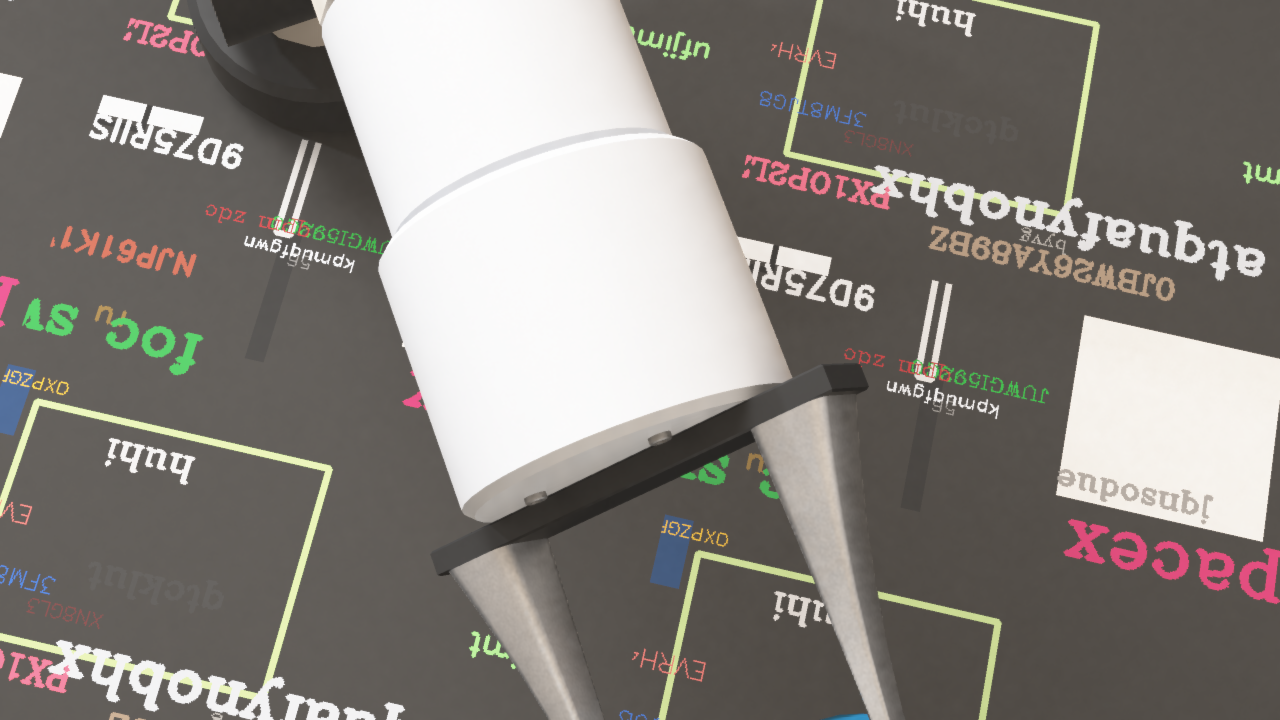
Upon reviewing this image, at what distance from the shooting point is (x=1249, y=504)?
29.27 inches

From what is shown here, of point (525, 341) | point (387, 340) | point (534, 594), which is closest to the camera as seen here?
point (525, 341)

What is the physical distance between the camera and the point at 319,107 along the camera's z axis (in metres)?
0.753

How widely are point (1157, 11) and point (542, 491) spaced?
0.514 m

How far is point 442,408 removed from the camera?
0.388m

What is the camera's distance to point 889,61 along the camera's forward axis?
0.800 metres

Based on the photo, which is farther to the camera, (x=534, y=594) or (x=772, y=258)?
(x=772, y=258)

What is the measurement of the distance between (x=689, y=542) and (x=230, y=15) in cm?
26.4

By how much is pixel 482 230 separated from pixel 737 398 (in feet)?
0.202

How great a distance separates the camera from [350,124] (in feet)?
2.529

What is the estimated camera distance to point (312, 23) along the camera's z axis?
2.412 ft

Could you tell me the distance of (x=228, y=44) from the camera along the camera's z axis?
0.708 meters

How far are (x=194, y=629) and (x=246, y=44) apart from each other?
233mm

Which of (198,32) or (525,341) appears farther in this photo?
(198,32)

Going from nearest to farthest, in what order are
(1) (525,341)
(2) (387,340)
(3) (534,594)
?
(1) (525,341) < (3) (534,594) < (2) (387,340)

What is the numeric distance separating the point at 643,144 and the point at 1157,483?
424 millimetres

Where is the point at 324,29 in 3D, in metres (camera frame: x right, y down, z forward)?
(-0.070, -0.073, 0.414)

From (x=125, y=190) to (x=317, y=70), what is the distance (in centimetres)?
9.6

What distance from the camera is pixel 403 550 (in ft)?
2.378

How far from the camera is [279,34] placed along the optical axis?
751 mm

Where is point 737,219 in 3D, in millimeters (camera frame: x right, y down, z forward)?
(40, -58, 774)

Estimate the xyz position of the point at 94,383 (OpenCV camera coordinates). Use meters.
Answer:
(-0.216, 0.009, 0.741)
